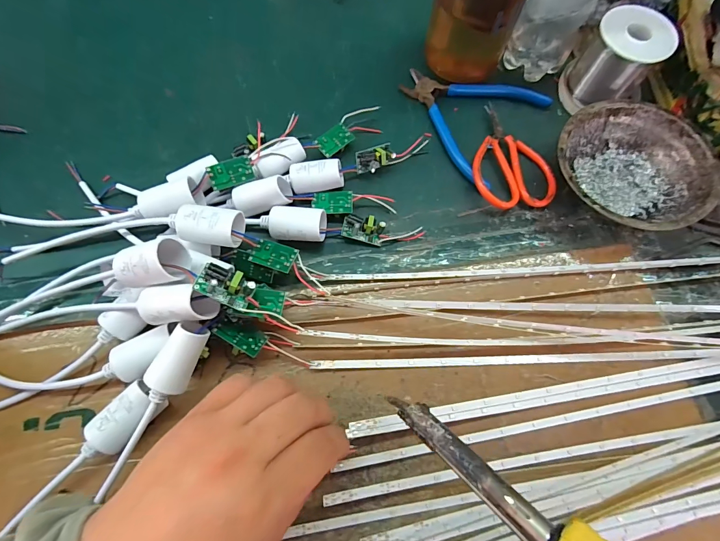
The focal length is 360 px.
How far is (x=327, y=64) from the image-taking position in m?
0.389

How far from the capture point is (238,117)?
0.357 meters

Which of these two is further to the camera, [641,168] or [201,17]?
[201,17]

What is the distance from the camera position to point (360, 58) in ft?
1.290

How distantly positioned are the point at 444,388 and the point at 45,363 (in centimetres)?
30.5

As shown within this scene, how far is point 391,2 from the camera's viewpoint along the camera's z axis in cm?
42.3

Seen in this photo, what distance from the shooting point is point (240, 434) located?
179 millimetres

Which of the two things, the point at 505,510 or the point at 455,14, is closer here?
the point at 505,510

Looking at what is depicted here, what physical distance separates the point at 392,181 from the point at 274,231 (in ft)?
0.396

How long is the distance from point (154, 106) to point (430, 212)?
0.293 meters

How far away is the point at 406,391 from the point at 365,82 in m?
0.307

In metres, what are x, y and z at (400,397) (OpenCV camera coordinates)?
(0.030, 0.095, 0.272)

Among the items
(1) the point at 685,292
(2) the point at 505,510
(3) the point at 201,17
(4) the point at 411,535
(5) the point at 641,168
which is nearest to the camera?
(2) the point at 505,510

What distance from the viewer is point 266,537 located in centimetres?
16.5

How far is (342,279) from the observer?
0.297 metres

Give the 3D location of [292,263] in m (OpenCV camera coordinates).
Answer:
(-0.051, -0.005, 0.274)

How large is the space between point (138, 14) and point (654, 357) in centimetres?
60.8

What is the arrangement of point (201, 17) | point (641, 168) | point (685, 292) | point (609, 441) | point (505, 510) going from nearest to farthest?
1. point (505, 510)
2. point (609, 441)
3. point (685, 292)
4. point (641, 168)
5. point (201, 17)

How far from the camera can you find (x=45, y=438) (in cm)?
25.8

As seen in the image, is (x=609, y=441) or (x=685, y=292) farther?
(x=685, y=292)

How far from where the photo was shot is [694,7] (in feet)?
1.105

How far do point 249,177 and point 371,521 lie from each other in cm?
27.3

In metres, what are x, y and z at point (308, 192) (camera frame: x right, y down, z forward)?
(-0.045, -0.067, 0.314)
